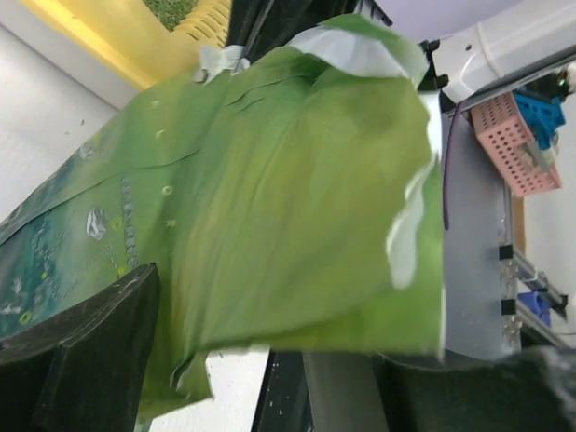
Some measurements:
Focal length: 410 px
The estimated depth of the green bag at pixel x=256, y=181 from the camera is 5 in.
